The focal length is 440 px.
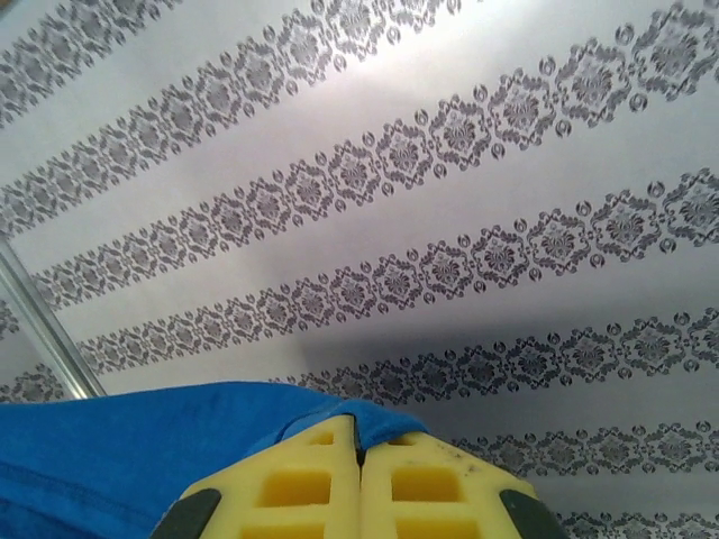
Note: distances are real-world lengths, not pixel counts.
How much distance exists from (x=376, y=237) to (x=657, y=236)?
274 mm

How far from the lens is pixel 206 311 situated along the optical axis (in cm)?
63.7

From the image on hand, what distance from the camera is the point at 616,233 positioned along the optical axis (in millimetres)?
416

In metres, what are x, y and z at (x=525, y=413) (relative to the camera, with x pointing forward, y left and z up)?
(0.531, -0.200, -0.168)

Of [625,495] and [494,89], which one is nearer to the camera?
[494,89]

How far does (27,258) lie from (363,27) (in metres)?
0.660

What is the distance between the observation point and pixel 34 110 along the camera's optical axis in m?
0.588

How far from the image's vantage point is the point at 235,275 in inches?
23.34

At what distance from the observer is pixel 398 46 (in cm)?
41.5

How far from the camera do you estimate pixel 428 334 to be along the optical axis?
531 mm

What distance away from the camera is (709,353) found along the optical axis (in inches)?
17.00

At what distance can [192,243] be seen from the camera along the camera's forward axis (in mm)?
594

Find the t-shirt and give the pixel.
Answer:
(134, 450)

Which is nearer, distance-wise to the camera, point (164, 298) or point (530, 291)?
point (530, 291)

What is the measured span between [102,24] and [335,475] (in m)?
0.616

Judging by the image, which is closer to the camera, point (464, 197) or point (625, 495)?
point (464, 197)

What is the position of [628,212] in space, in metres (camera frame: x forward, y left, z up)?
(0.406, -0.249, 0.057)

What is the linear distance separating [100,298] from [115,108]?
31.0 cm
